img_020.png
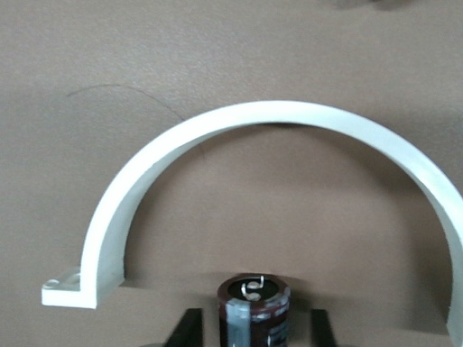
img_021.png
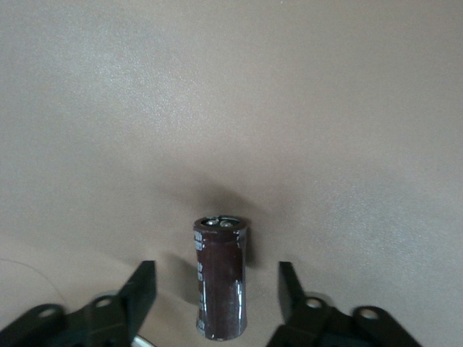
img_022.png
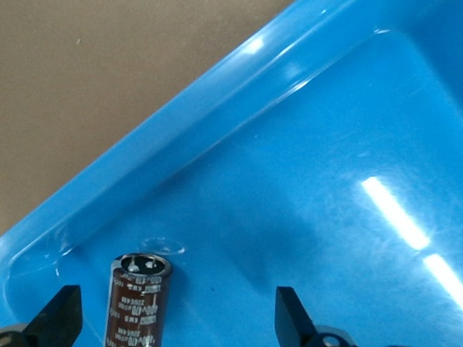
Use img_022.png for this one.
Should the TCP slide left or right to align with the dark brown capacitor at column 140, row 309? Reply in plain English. Compared with the jaws, the dark brown capacitor at column 140, row 309 is off to the left.
